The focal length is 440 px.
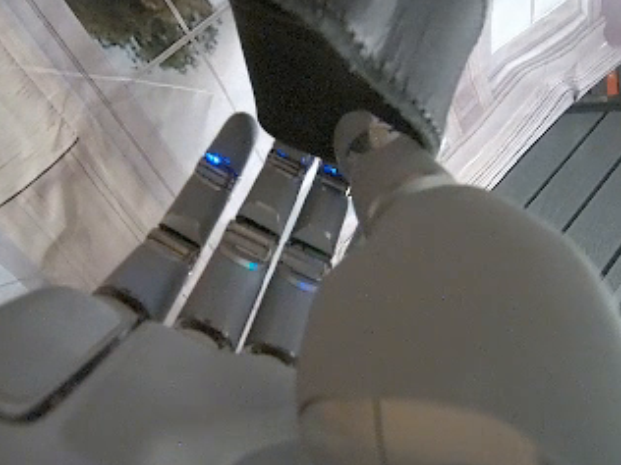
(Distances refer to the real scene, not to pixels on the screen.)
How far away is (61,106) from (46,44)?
4.9 cm

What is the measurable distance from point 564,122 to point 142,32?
7.406 feet

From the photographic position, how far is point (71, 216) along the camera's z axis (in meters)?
0.41

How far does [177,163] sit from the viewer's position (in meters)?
0.43

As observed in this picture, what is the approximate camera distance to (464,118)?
734 mm

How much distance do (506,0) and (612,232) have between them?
118.0 centimetres

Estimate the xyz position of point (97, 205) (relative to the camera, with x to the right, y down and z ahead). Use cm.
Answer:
(-20.7, -2.4, 41.3)

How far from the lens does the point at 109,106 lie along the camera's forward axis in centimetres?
40.5

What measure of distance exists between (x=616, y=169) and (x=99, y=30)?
1976 millimetres

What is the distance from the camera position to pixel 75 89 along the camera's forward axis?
393 mm

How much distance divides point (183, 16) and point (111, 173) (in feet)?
0.50

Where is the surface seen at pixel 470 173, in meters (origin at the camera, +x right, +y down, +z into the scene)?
(0.267, -0.090, 0.757)

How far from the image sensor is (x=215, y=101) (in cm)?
43.4

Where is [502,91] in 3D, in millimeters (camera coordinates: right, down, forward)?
(323, -220, 776)

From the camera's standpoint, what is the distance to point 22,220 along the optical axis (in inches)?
15.61

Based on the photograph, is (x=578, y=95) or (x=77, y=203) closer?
(x=77, y=203)

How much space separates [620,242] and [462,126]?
112.3 centimetres

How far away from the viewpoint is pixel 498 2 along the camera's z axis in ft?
2.30

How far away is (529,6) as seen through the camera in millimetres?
739
